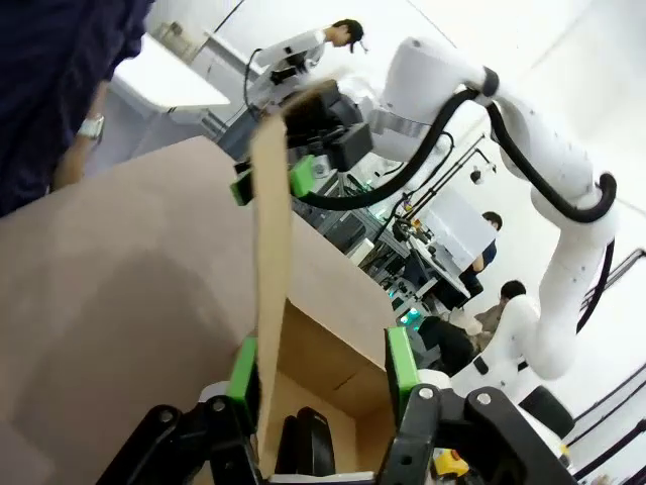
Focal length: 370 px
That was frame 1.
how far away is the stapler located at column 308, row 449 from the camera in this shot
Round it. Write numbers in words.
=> eleven inches
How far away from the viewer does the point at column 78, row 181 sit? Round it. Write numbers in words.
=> fifteen inches
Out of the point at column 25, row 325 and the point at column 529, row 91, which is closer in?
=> the point at column 25, row 325
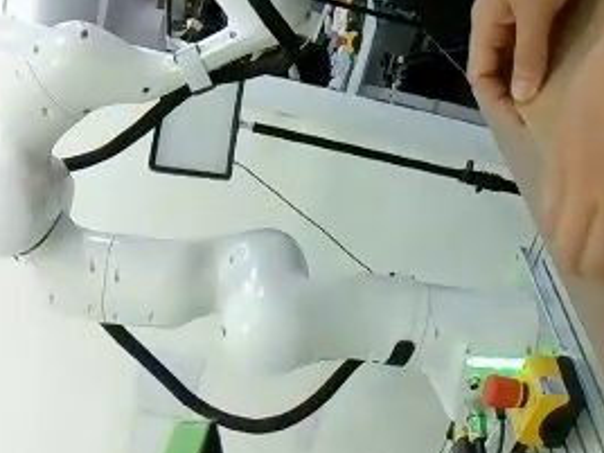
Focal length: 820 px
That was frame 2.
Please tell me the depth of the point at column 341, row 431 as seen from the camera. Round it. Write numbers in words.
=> ninety-five inches
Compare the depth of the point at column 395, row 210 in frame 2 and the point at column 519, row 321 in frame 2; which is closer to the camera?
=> the point at column 519, row 321 in frame 2
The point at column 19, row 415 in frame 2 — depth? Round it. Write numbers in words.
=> ninety-six inches
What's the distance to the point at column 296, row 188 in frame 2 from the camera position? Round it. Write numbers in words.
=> fifty inches
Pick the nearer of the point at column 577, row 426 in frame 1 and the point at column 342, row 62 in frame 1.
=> the point at column 577, row 426 in frame 1
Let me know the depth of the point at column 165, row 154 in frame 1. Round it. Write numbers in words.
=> twenty-two inches
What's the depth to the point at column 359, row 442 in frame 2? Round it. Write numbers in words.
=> ninety-six inches
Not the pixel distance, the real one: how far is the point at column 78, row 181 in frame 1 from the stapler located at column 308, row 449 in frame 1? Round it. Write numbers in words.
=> fifteen inches
